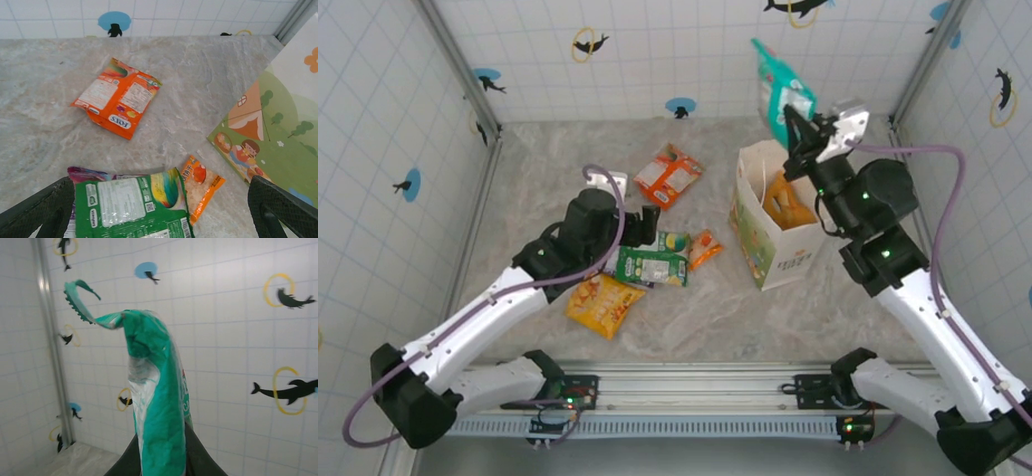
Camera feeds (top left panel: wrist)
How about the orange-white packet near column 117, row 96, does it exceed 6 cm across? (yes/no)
Yes.
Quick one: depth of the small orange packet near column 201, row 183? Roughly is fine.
Somewhere near 33 cm.
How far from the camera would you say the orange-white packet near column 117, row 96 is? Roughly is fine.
I'd estimate 39 cm.
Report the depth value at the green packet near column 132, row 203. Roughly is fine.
27 cm from the camera.
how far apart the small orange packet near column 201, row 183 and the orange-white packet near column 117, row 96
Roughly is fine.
It's about 23 cm.
